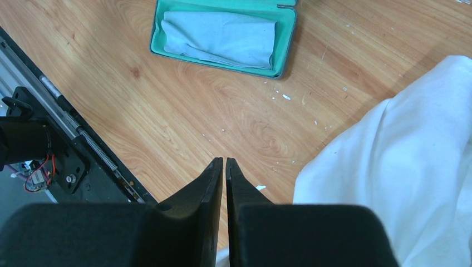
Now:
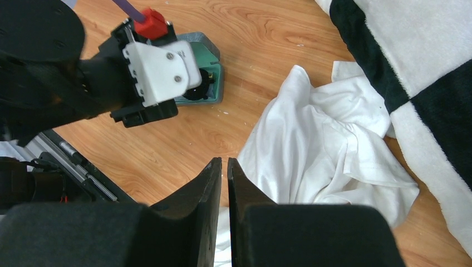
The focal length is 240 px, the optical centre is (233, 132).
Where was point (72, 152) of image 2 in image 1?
[57, 94]
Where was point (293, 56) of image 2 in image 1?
[440, 22]
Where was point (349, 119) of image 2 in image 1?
out of view
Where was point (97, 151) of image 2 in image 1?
[89, 104]
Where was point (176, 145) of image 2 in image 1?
[201, 126]
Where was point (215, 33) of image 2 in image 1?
out of view
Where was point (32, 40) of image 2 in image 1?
moved
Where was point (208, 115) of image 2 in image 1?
[257, 93]
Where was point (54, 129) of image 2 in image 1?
[29, 56]
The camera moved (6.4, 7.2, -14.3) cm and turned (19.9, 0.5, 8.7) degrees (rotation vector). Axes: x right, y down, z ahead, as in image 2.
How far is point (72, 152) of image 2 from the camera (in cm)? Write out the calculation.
In image 1: (57, 94)
Lens distortion: small
With the camera's turn undone = (57, 94) rotated by (-19.9, -0.5, -8.7) degrees = (52, 206)
Disparity in y = 206 - 152 = 54 px
Pixels from centre = 206 - 132 = 74 px
Depth = (focal length * move down - pixels from centre * move ahead) / disparity = (240 * 7.2 - 74 * (-14.3)) / 54 = (1728 - (-1058.2)) / 54 = 2786.2 / 54 = 51.6 cm
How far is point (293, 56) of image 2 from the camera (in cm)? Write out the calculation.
In image 1: (440, 22)
Lens distortion: small
With the camera's turn undone = (440, 22) rotated by (-19.9, -0.5, -8.7) degrees = (404, 87)
Disparity in x = 404 - 293 = 111 px
Pixels from centre = 404 - 233 = 171 px
Depth = (focal length * move right - pixels from centre * move ahead) / disparity = (240 * 6.4 - 171 * (-14.3)) / 111 = (1536 - (-2445.3)) / 111 = 3981.3 / 111 = 35.9 cm
